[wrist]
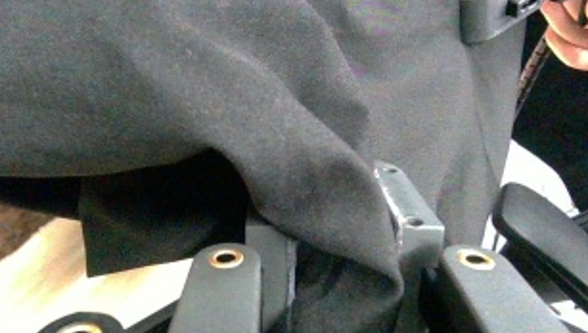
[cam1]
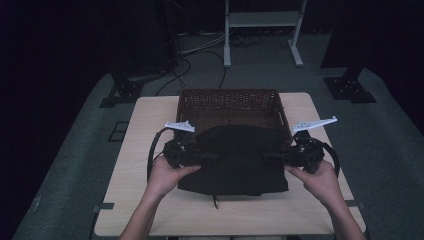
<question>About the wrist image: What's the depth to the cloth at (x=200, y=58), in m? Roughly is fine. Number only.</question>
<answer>0.08</answer>
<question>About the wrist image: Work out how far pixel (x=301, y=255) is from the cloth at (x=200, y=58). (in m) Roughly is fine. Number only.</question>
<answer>0.04</answer>
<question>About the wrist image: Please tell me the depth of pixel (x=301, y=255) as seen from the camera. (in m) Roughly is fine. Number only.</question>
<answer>0.09</answer>
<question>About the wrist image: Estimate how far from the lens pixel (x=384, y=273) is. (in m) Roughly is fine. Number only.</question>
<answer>0.08</answer>
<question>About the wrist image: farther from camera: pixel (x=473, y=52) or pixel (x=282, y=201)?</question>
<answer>pixel (x=473, y=52)</answer>
